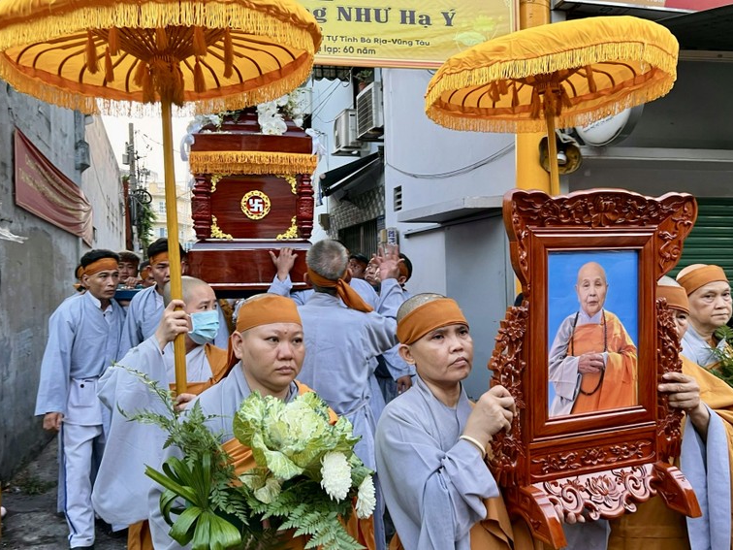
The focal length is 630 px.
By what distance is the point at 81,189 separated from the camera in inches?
422

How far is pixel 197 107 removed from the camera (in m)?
2.92

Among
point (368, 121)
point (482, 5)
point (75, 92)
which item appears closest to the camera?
point (75, 92)

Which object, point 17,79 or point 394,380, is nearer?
point 17,79

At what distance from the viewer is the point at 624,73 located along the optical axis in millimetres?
3023

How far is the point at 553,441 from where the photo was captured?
198cm

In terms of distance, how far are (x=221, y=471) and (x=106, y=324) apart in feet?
10.1

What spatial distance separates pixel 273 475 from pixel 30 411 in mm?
5370

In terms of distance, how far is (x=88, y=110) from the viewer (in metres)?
2.80

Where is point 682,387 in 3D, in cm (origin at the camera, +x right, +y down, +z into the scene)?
(109, 39, 218)

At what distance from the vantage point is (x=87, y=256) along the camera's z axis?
4.50 metres

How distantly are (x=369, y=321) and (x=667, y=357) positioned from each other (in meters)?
1.87

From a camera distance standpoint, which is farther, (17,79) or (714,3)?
(714,3)

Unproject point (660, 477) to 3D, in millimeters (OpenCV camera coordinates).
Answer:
(1008, 694, 2153)

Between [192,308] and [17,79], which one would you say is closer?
[17,79]

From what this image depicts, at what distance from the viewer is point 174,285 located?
7.89 ft

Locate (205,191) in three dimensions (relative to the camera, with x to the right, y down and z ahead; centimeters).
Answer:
(-101, -52, 393)

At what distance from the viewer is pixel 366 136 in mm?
11086

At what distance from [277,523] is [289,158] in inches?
102

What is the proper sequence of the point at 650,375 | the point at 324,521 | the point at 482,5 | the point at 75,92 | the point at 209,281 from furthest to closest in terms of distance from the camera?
1. the point at 482,5
2. the point at 209,281
3. the point at 75,92
4. the point at 650,375
5. the point at 324,521

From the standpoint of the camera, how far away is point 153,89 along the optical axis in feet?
8.58

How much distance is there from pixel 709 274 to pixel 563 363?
64.4 inches

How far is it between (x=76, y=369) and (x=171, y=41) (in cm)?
286
